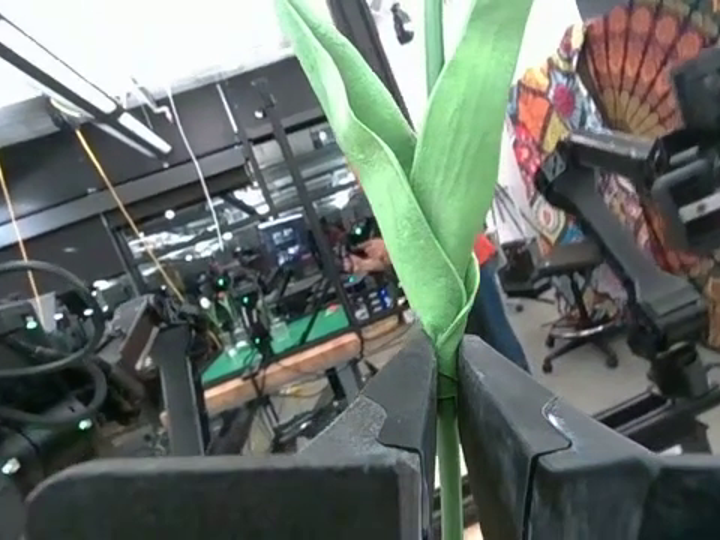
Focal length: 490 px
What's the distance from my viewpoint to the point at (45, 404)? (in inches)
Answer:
14.4 in
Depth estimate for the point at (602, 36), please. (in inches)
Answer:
88.1 in
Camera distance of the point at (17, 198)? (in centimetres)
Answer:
438.6 cm
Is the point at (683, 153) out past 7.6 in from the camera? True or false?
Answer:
true
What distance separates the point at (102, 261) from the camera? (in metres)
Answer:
4.482 m
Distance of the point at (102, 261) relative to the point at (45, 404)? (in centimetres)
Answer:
459.6 cm
